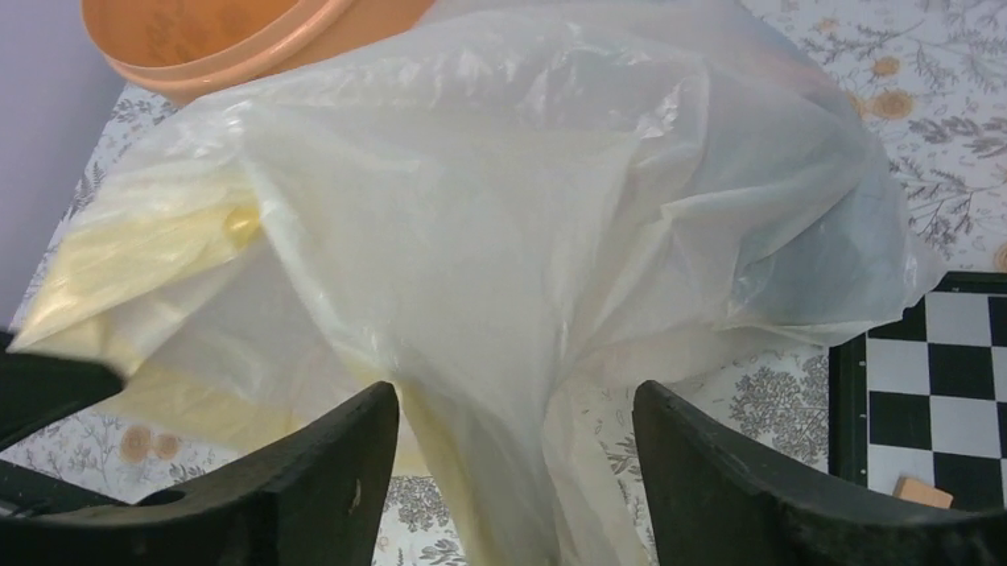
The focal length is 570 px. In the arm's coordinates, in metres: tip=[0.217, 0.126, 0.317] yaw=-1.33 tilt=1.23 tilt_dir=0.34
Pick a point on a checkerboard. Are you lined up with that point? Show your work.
Checkerboard: pixel (957, 385)
Where the gripper would land, going straight down: (630, 480)
Gap right in the image ≈ 0.214 m
Gap up in the image ≈ 0.050 m
Image right, in the arm's axes = (cos(yaw), sin(yaw)) = (cos(-1.33), sin(-1.33)) = (0.238, -0.971)
Image up, in the arm's axes = (-sin(yaw), cos(yaw)) = (0.971, 0.238)
Move = gap right * image right + gap up * image up = 0.214 * (0.238, -0.971) + 0.050 * (0.971, 0.238) = (0.099, -0.196) m
Goal = tip + move = (0.217, 0.126) + (0.099, -0.196) = (0.316, -0.070) m
Length of the move = sqrt(0.099^2 + (-0.196)^2) = 0.220 m
Lined up (within 0.02 m)? 0.220 >= 0.02, so no
